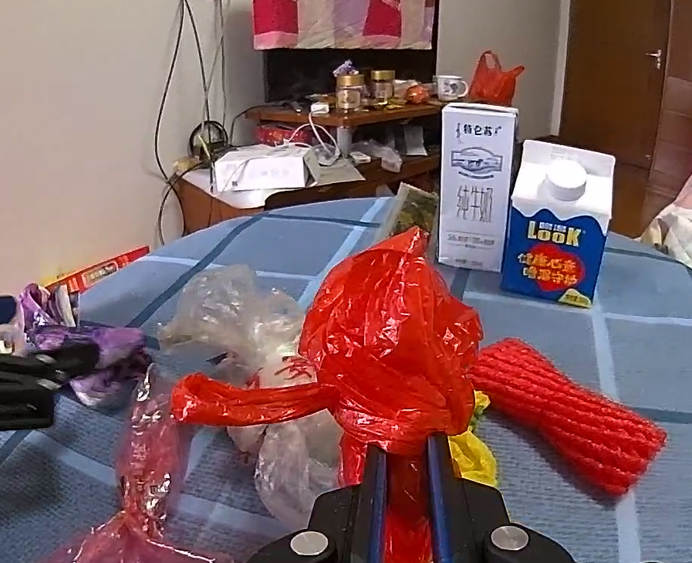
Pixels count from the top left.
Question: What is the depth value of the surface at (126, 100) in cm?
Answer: 130.5 cm

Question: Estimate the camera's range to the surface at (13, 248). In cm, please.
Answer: 117.1 cm

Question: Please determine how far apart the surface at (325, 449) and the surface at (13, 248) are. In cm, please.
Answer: 141.6 cm

